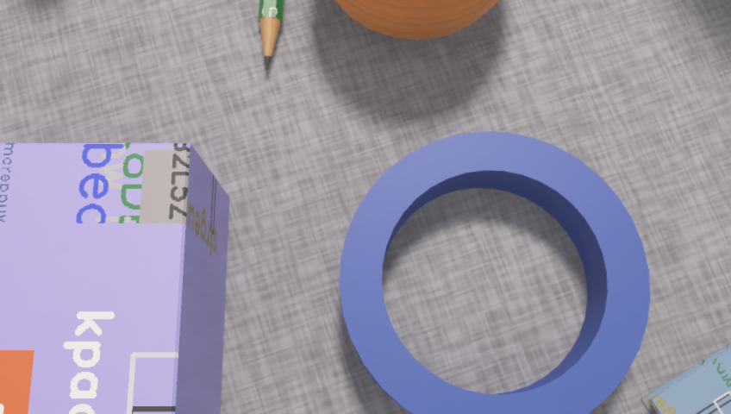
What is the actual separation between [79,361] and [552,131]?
187mm

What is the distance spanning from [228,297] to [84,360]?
0.08 meters

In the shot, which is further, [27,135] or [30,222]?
[27,135]

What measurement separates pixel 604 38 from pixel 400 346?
150 mm

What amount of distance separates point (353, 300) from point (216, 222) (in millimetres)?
55

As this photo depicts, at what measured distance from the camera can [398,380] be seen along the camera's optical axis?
0.24 meters

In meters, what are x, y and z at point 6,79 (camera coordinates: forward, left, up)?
(0.295, 0.142, 0.050)

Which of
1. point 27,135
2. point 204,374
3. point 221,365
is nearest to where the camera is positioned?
point 204,374

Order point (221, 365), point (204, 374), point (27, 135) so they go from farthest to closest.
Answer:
point (27, 135) → point (221, 365) → point (204, 374)

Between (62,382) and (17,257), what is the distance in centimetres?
3.8

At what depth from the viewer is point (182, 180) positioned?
217 millimetres

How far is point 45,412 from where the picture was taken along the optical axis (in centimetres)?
20.1

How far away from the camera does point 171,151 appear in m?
0.22

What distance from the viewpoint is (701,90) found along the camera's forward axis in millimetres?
294

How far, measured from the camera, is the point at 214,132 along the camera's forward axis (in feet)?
0.95

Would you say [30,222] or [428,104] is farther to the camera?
[428,104]

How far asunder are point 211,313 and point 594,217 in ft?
0.44

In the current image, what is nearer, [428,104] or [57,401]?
[57,401]

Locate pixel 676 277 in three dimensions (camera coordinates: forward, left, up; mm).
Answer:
(276, -115, -26)

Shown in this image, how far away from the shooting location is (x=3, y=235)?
0.21 m

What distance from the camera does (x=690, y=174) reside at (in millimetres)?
286

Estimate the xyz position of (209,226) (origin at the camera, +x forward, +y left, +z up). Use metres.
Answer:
(0.247, 0.051, -0.006)

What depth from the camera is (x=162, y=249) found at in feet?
0.69
